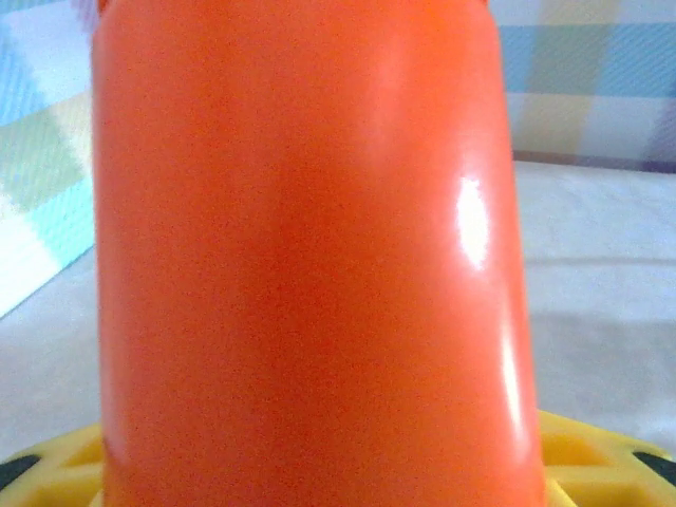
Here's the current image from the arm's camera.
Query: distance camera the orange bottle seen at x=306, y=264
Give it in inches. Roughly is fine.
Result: 2 in.
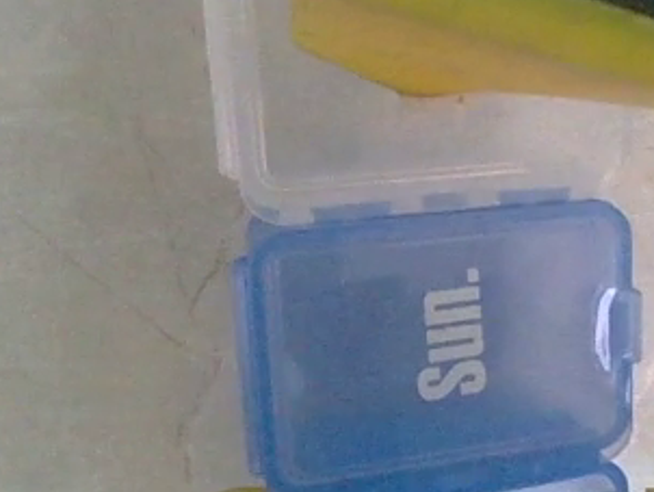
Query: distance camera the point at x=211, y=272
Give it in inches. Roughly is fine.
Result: 4 in.
